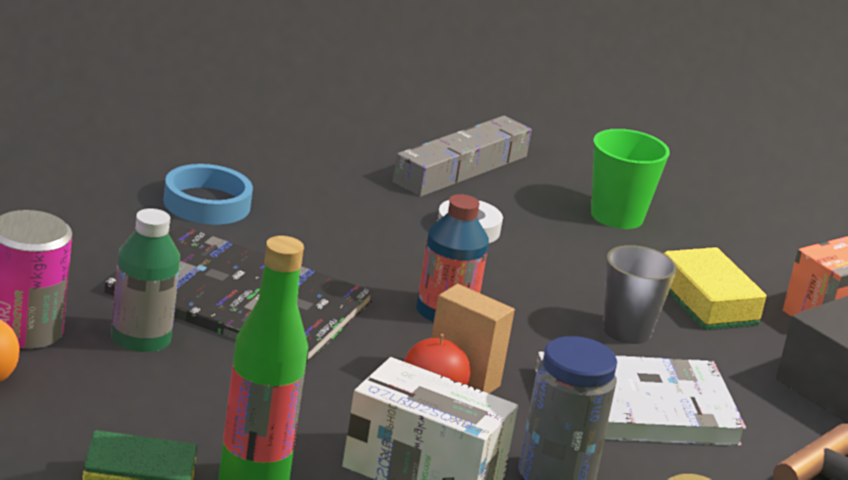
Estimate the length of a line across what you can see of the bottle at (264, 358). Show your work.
Actual size ≈ 5.8 cm
Edge pixels: (234, 355), (305, 364)
Size in pixels = √((305 − 234)² + (364 − 355)²) = 72 px
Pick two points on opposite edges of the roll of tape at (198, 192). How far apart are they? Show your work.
Actual size ≈ 8.8 cm
Edge pixels: (165, 189), (250, 199)
Size in pixels = √((250 − 165)² + (199 − 189)²) = 86 px
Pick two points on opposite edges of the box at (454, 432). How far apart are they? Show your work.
Actual size ≈ 14.1 cm
Edge pixels: (351, 412), (510, 443)
Size in pixels = √((510 − 351)² + (443 − 412)²) = 162 px
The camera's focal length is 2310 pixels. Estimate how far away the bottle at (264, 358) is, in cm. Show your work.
Distance from the camera = focal length × actual size ÷ size in pixels = 2310 × 5.8 ÷ 72 = 186.1 cm
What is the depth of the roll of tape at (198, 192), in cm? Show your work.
Distance from the camera = focal length × actual size ÷ size in pixels = 2310 × 8.8 ÷ 86 = 236.4 cm
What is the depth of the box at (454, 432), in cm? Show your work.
Distance from the camera = focal length × actual size ÷ size in pixels = 2310 × 14.1 ÷ 162 = 201.1 cm
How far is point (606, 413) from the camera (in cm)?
199.7
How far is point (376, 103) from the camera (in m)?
2.72
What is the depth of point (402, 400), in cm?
197.6
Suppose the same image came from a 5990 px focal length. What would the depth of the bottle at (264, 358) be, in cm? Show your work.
Distance from the camera = focal length × actual size ÷ size in pixels = 5990 × 5.8 ÷ 72 = 482.5 cm
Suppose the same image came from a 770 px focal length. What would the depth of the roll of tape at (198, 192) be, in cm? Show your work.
Distance from the camera = focal length × actual size ÷ size in pixels = 770 × 8.8 ÷ 86 = 78.8 cm
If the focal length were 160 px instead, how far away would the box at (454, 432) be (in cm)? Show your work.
Distance from the camera = focal length × actual size ÷ size in pixels = 160 × 14.1 ÷ 162 = 13.9 cm
